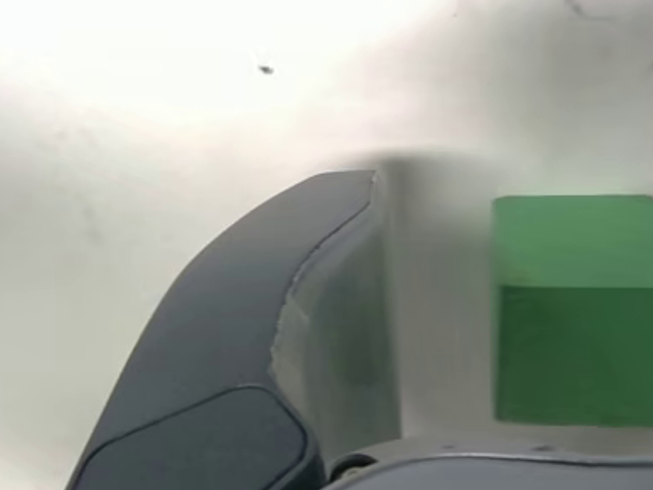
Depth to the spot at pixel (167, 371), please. Depth: 8.2 cm.
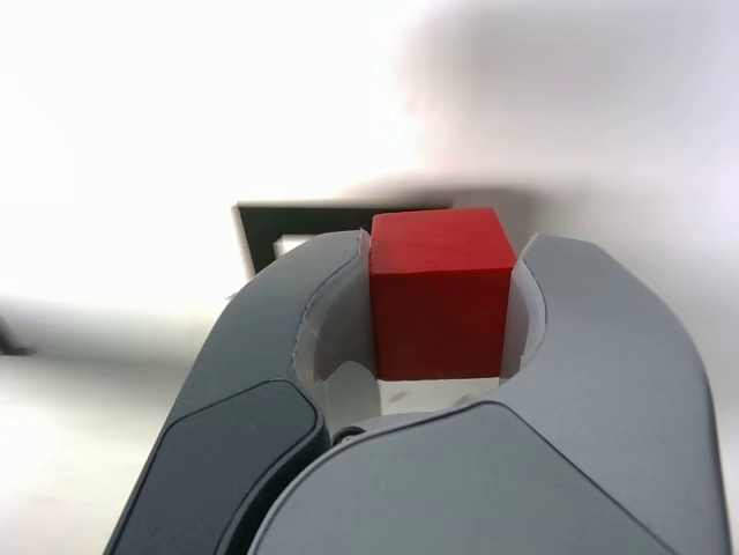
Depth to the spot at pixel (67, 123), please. Depth: 19.1 cm.
